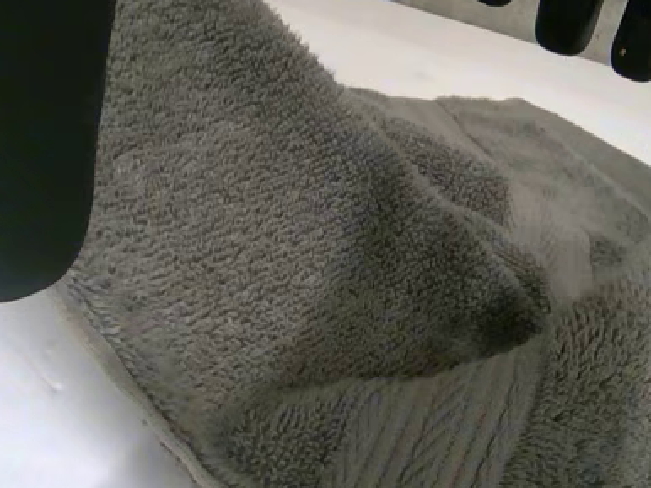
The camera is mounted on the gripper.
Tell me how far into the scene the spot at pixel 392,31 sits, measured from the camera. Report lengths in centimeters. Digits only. 64.4
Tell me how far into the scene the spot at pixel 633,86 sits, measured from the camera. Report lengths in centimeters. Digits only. 60.8
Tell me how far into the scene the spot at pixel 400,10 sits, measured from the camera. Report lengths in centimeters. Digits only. 69.7
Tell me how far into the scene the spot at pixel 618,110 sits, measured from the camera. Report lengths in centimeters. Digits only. 56.1
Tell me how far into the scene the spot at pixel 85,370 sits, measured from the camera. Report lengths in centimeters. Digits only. 31.4
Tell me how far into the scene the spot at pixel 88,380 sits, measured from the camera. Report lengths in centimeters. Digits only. 31.0
